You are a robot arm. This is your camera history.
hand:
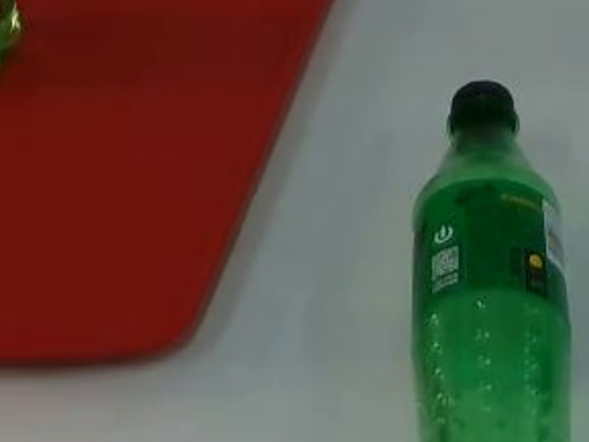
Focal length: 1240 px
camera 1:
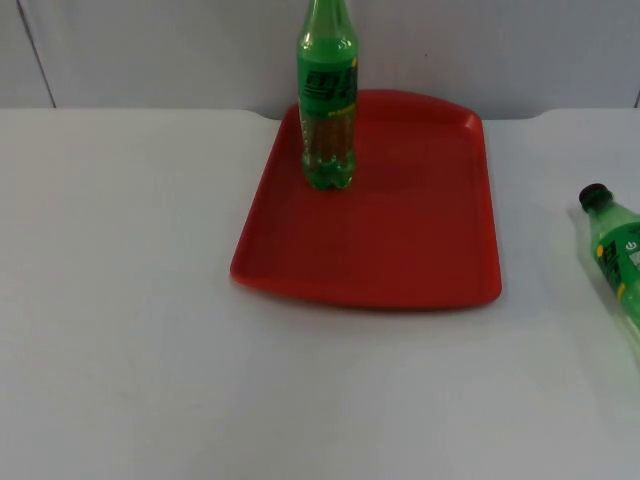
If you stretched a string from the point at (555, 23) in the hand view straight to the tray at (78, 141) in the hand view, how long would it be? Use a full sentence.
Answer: Between the point at (555, 23) in the hand view and the tray at (78, 141) in the hand view, the distance is 25.0 centimeters.
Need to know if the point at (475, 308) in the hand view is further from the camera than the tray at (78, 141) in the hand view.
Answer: no
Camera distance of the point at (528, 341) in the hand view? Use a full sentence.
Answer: Looking through the camera, the point at (528, 341) in the hand view is about 43.1 centimeters away.
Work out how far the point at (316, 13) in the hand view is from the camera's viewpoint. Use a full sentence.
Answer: The distance between the lens and the point at (316, 13) in the hand view is 67.5 centimeters.
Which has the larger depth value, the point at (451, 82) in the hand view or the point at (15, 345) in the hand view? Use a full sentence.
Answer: Ranking the point at (451, 82) in the hand view and the point at (15, 345) in the hand view by depth, the farther comes out as the point at (451, 82) in the hand view.
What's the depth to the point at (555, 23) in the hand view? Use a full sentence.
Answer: The point at (555, 23) in the hand view is at a depth of 65.3 centimeters.
